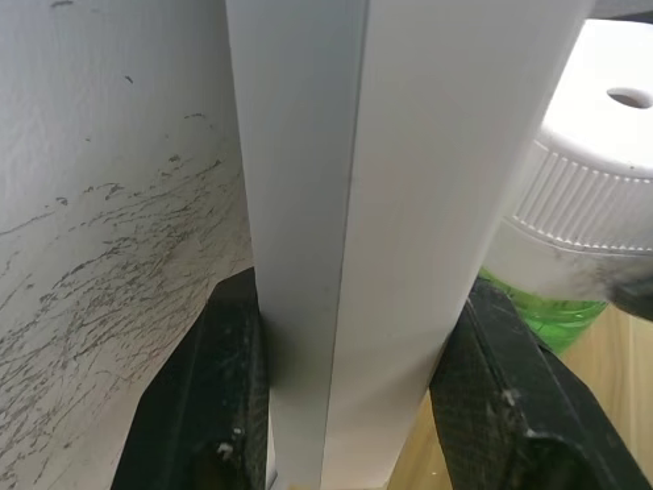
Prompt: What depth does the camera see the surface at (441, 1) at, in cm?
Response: about 4.5 centimetres

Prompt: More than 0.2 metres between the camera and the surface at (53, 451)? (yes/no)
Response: no

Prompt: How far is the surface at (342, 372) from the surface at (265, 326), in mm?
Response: about 13 millimetres

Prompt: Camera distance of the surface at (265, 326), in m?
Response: about 0.073 metres

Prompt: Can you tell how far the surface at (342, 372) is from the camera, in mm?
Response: about 76 millimetres

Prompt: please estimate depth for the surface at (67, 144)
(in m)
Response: about 0.070 metres

